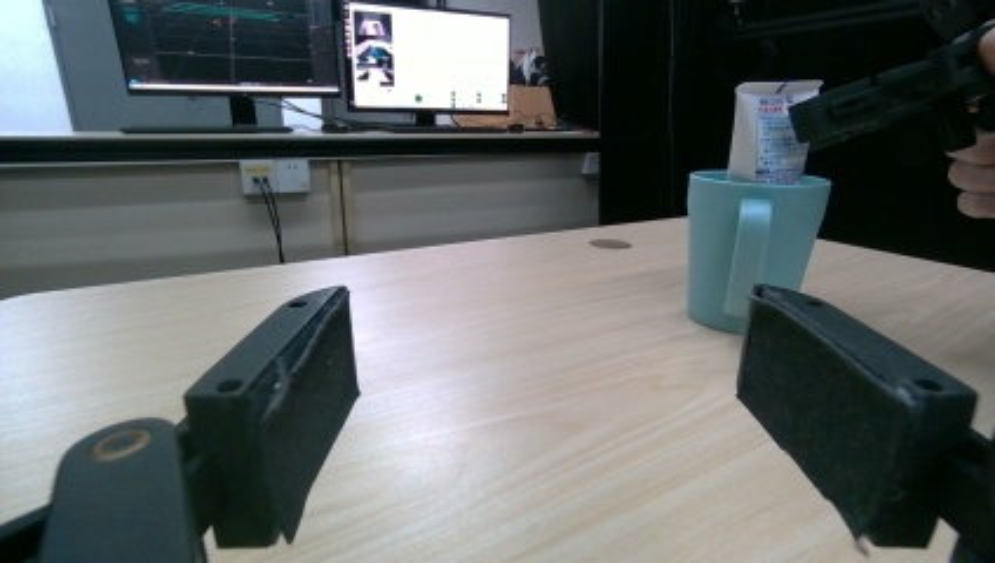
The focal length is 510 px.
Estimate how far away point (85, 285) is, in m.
1.16
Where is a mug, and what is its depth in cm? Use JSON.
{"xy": [754, 221], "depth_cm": 28.5}
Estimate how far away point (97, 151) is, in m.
1.04
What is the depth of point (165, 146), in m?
1.09
